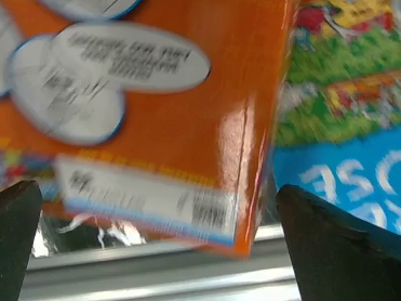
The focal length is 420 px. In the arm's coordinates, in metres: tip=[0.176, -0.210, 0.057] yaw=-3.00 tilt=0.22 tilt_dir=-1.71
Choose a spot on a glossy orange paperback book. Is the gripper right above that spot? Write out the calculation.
Glossy orange paperback book: pixel (239, 38)
Spot straight below the gripper: (159, 194)
Gap right in the picture ~ 0.019 m
Gap up in the picture ~ 0.064 m
Picture right, in the arm's axes = (cos(yaw), sin(yaw)) = (cos(-3.00), sin(-3.00)) = (-0.990, -0.141)
Picture up, in the arm's axes = (-sin(yaw), cos(yaw)) = (0.141, -0.990)
Move = gap right * picture right + gap up * picture up = 0.019 * (-0.990, -0.141) + 0.064 * (0.141, -0.990) = (-0.010, -0.066) m
Target = tip + move = (0.176, -0.210) + (-0.010, -0.066) = (0.166, -0.276) m
Distance to move = sqrt((-0.010)**2 + (-0.066)**2) = 0.067 m
Lined up (within 0.02 m)? 0.067 >= 0.02, so no
